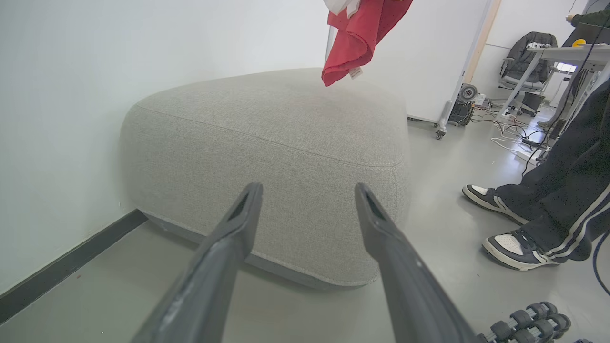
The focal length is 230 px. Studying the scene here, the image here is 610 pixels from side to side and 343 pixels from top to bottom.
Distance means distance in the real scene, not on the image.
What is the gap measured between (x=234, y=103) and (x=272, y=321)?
405 millimetres

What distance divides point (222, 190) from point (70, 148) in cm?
29.0

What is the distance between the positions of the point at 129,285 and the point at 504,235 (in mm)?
957

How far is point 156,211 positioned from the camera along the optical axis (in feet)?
1.484

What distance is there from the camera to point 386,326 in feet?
1.455

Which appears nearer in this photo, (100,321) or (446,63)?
(100,321)

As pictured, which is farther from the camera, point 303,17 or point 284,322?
point 303,17

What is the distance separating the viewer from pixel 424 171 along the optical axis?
3.508 ft

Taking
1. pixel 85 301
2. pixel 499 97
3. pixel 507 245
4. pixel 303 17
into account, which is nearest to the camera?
pixel 85 301

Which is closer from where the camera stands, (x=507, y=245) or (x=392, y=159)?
(x=392, y=159)

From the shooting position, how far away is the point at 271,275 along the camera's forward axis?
19.82 inches

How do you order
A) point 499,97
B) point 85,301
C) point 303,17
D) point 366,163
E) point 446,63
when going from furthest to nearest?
point 499,97
point 446,63
point 303,17
point 85,301
point 366,163

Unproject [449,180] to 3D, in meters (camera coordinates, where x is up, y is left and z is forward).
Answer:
(0.006, -0.652, 1.033)

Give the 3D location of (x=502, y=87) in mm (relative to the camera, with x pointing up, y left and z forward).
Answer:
(1276, -2651, 3005)

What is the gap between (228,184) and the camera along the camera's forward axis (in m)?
0.366

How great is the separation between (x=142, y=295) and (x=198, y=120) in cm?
34.6

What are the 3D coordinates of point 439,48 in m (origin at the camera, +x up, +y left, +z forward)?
(0.833, -0.835, 1.404)

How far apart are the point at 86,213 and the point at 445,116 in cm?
182.7

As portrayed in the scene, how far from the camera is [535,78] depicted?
7.780 feet

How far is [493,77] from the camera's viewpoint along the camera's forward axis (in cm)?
300.9

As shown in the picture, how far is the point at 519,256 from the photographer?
608mm

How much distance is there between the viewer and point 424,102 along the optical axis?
5.148 feet

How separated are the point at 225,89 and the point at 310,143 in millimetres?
238
